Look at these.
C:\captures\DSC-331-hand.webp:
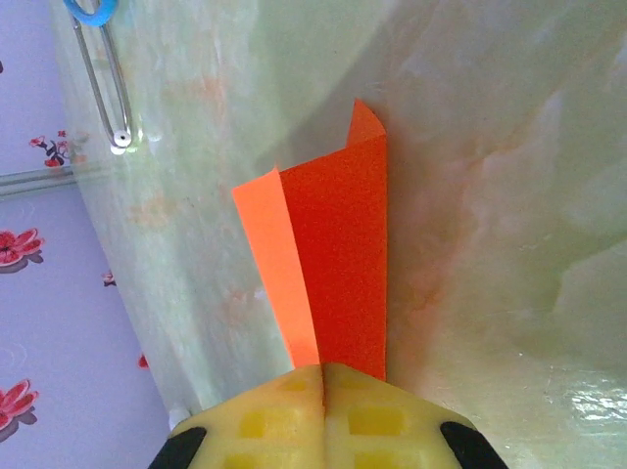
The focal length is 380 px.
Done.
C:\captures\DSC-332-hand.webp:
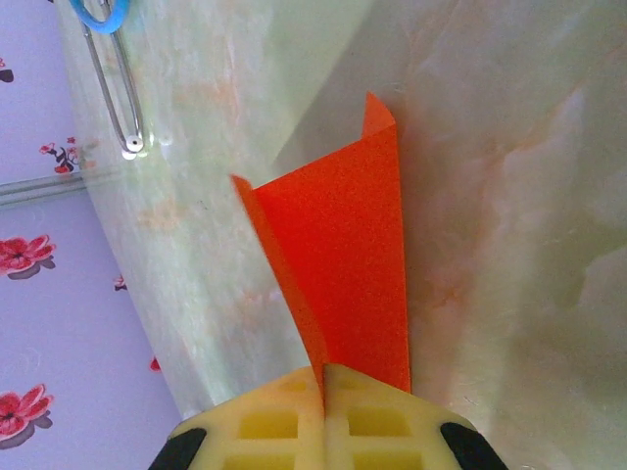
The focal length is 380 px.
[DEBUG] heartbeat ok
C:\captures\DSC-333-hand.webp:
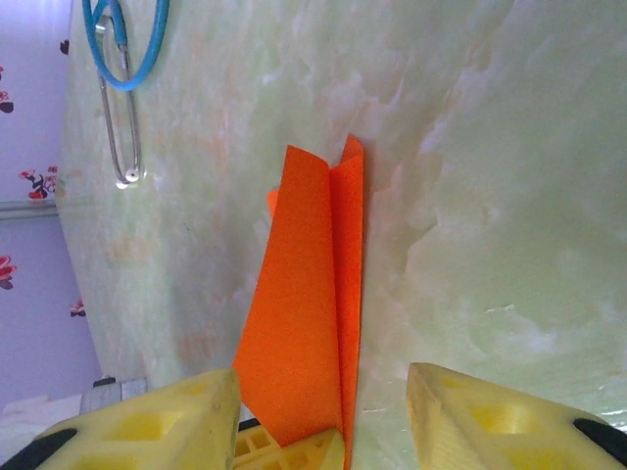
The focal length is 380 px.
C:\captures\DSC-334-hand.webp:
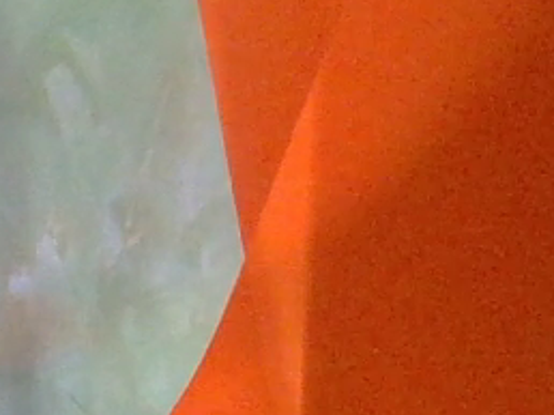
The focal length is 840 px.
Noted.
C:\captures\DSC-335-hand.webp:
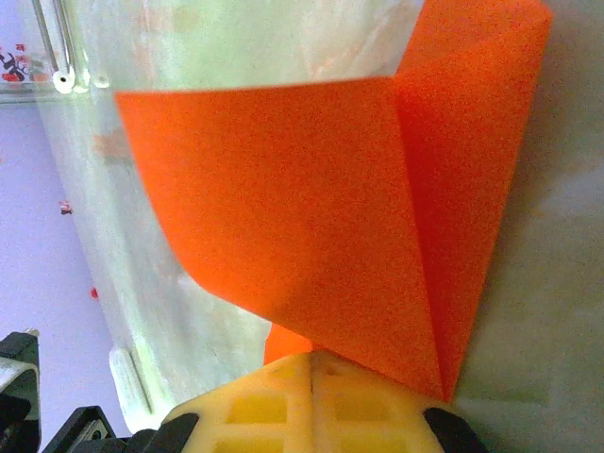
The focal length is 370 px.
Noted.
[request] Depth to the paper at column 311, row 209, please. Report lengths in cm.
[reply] 6.7 cm
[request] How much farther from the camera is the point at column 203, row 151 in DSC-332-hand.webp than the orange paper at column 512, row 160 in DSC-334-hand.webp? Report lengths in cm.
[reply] 14.5 cm
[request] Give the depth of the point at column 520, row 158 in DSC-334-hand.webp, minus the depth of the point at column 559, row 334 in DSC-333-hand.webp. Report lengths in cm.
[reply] -4.3 cm
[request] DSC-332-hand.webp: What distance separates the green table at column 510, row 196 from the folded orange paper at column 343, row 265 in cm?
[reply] 5.5 cm
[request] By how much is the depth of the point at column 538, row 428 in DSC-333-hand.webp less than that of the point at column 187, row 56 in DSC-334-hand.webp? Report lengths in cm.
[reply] 6.0 cm
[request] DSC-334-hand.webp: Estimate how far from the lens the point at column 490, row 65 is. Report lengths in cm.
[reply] 7.8 cm
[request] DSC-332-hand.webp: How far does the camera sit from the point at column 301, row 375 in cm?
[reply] 8.4 cm
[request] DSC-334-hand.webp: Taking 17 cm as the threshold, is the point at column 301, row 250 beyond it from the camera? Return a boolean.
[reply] false
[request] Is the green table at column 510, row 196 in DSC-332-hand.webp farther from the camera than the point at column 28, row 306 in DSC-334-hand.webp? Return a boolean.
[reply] false
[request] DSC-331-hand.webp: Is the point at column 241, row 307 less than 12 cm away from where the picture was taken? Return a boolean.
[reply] false
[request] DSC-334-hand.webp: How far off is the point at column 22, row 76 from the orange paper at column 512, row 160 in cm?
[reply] 11.8 cm
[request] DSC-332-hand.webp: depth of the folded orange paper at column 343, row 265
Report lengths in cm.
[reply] 12.6 cm
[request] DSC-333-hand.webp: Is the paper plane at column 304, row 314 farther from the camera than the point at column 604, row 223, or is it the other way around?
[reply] the paper plane at column 304, row 314
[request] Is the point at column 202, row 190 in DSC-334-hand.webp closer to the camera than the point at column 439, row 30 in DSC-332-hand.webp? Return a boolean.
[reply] false
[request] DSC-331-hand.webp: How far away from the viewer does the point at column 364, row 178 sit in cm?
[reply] 11.1 cm
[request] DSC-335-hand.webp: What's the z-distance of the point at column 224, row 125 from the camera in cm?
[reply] 7.0 cm
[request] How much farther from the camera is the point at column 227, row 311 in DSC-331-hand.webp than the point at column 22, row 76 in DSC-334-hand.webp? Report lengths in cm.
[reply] 7.8 cm
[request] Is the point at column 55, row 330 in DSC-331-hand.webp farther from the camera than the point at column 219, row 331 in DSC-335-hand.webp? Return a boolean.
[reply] true
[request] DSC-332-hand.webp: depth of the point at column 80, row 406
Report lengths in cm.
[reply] 63.8 cm
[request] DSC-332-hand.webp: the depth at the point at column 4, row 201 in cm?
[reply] 70.4 cm
